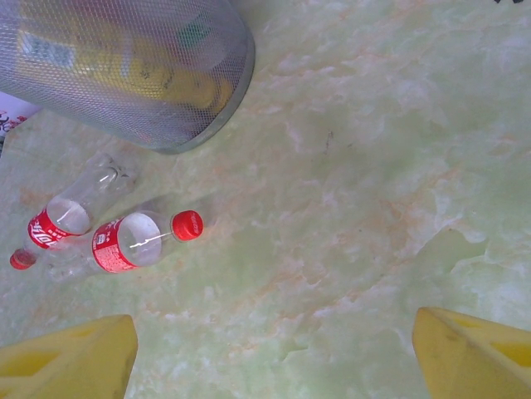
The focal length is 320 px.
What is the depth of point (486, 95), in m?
0.257
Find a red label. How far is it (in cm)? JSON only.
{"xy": [108, 253], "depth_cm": 34.8}
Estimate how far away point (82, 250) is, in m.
0.404
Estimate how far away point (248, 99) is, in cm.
38.6
